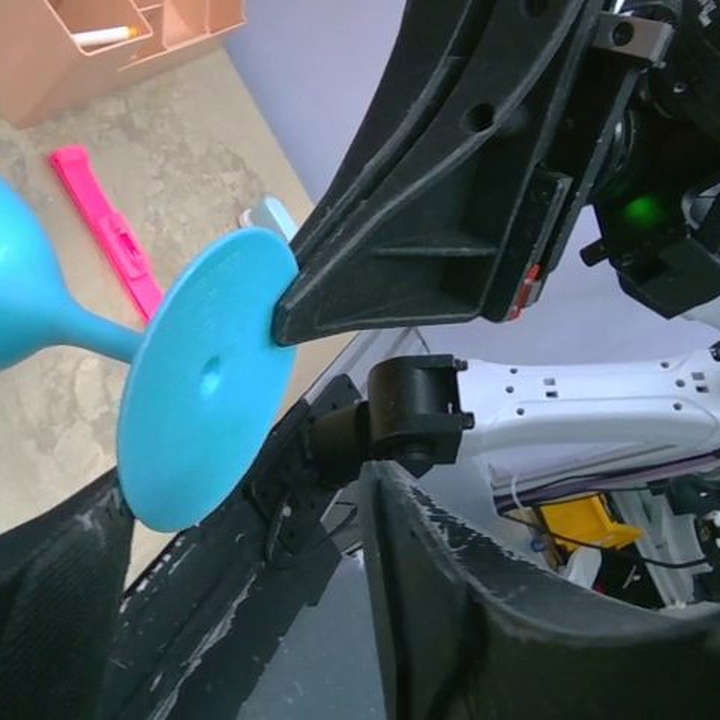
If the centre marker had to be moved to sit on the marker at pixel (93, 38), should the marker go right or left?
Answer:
Left
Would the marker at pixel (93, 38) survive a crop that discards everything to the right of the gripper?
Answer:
Yes
